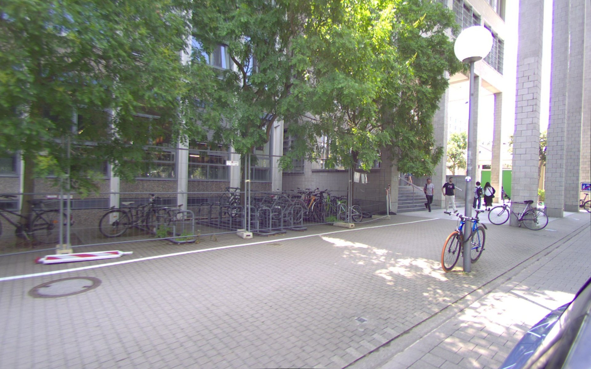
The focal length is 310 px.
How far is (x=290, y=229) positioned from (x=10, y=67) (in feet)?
21.3

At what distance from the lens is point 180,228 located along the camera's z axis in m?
8.56

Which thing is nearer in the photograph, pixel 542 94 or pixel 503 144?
pixel 542 94

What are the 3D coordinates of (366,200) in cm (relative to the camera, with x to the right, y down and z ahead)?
(383, 94, 1553)

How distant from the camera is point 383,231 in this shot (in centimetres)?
865

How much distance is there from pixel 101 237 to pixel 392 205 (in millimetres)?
11831

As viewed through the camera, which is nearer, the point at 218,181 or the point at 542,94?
the point at 542,94

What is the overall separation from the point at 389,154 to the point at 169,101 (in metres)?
11.0

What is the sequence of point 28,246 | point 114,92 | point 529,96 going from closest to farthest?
point 114,92
point 28,246
point 529,96

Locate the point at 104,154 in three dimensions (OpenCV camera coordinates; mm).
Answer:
(-3417, -473, 5590)

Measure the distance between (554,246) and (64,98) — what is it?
10499mm

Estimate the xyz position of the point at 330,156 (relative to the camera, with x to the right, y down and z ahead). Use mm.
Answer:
(1083, -662, 8551)

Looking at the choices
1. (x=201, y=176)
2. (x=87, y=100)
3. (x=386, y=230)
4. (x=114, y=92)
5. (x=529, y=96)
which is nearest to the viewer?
(x=87, y=100)

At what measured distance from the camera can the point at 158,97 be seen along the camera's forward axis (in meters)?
5.28

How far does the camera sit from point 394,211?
14.5m

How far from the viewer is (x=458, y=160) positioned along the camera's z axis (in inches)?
1504

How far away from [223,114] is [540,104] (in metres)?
10.7

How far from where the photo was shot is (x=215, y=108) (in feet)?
22.7

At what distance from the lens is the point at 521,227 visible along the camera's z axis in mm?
10067

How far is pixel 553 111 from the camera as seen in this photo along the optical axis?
14.3 m

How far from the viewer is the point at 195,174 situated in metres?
14.7

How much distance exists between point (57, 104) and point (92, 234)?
3.90m

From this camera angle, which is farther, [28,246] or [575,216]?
[575,216]
